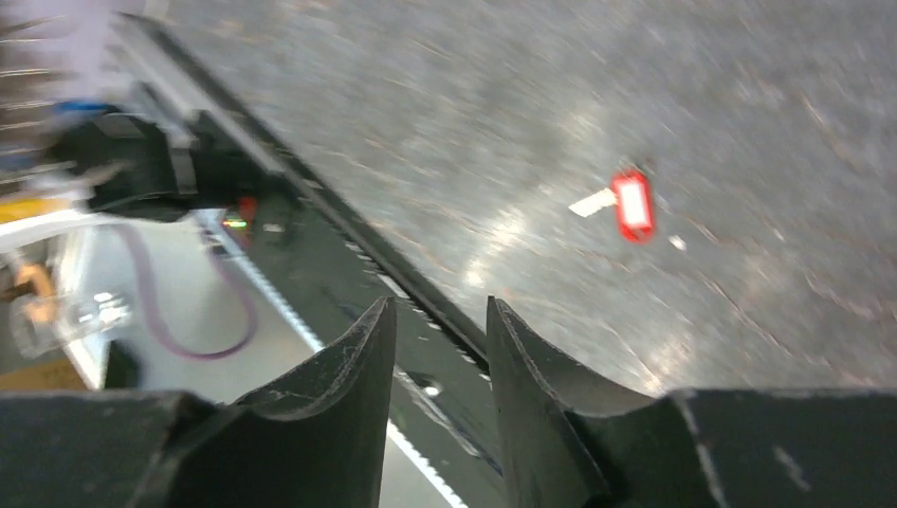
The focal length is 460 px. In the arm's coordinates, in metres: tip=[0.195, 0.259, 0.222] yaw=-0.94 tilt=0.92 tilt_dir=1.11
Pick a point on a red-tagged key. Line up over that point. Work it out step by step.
Red-tagged key: pixel (630, 185)
Spot straight below the gripper: (591, 253)
Error right in the picture ≈ 0.026 m
Error up in the picture ≈ 0.048 m
Picture right, in the arm's axes = (cos(yaw), sin(yaw)) = (cos(-0.94), sin(-0.94)) = (0.590, -0.808)
Picture up, in the arm's axes = (-sin(yaw), cos(yaw)) = (0.808, 0.590)
Move = error right * picture right + error up * picture up = 0.026 * (0.590, -0.808) + 0.048 * (0.808, 0.590) = (0.054, 0.007) m
New position = tip + move = (0.195, 0.259) + (0.054, 0.007) = (0.249, 0.266) m
Length of the move = sqrt(0.054^2 + 0.007^2) = 0.054 m
Lined up before the move (within 0.02 m)? 0.054 >= 0.02, so no
